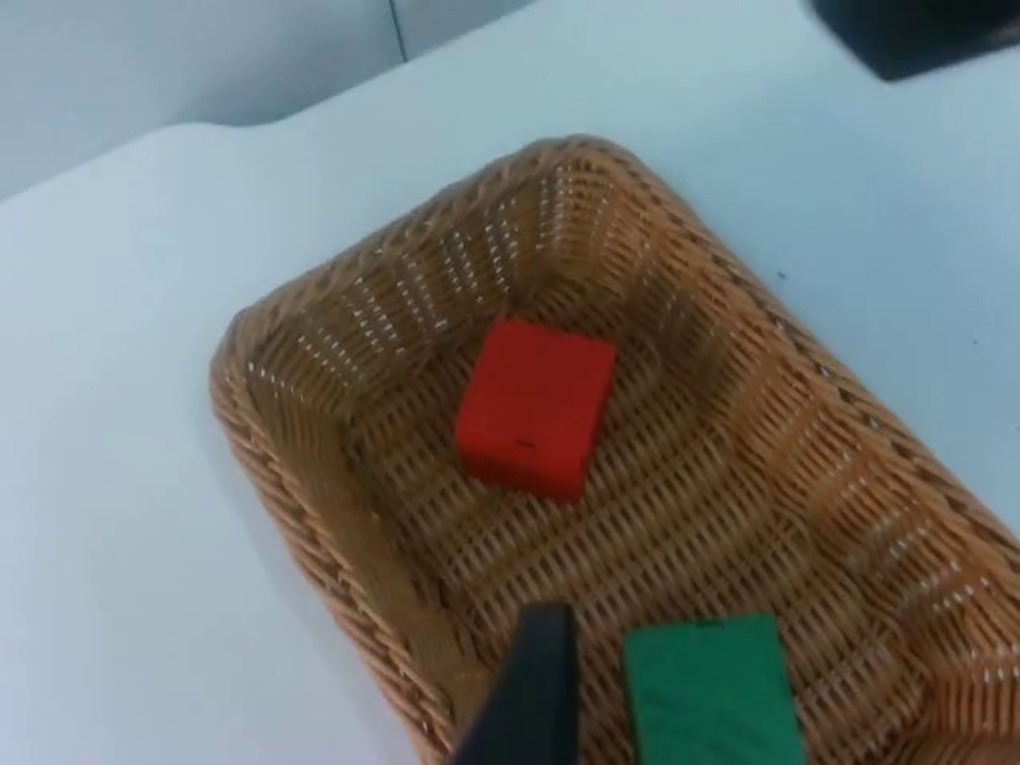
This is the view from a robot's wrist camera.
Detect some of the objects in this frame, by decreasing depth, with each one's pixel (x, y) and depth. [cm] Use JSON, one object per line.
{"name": "brown wicker basket", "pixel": [738, 467], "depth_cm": 39.4}
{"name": "red cube", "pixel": [533, 402], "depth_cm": 35.4}
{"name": "green cube", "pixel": [700, 692], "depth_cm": 31.0}

